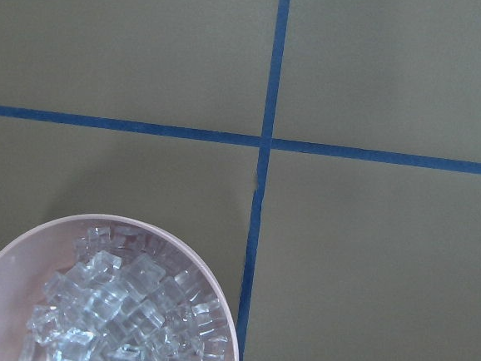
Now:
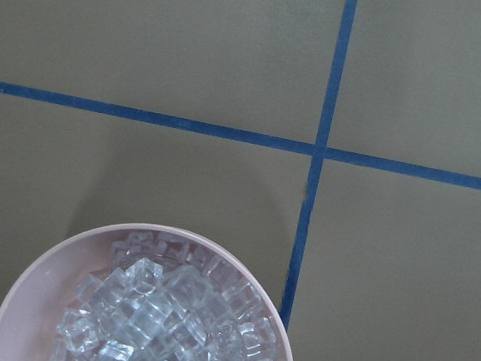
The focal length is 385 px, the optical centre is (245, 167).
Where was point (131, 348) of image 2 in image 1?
[92, 335]
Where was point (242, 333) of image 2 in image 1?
[196, 314]
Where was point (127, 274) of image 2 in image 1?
[88, 267]
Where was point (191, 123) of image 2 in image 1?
[146, 126]
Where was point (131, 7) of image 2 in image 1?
[85, 25]
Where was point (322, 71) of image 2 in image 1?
[262, 68]
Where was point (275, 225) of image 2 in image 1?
[229, 215]
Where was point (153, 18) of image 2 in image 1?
[105, 33]
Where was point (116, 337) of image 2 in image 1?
[79, 325]
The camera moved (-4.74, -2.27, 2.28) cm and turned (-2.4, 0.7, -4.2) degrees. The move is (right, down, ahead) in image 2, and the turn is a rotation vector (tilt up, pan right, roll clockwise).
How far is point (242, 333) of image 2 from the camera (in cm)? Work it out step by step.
Match in image 1: (196, 314)
Lens distortion: small
Without the rotation = (196, 314) rotated by (2.4, -0.7, 4.2) degrees = (182, 292)
Parallax in x = 182 - 242 = -60 px
Pixels from centre = 182 - 245 = -63 px
Depth = (focal length * move right - pixels from centre * move ahead) / parallax = (385 * (-4.74) - (-63) * 2.28) / (-60) = (-1824.9 - (-143.64)) / (-60) = -1681.26 / (-60) = 28.0 cm
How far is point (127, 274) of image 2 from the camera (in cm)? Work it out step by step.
Match in image 1: (88, 267)
Lens distortion: small
Without the rotation = (88, 267) rotated by (2.4, -0.7, 4.2) degrees = (78, 239)
Parallax in x = 78 - 127 = -49 px
Pixels from centre = 78 - 245 = -167 px
Depth = (focal length * move right - pixels from centre * move ahead) / parallax = (385 * (-4.74) - (-167) * 2.28) / (-49) = (-1824.9 - (-380.76)) / (-49) = -1444.14 / (-49) = 29.5 cm
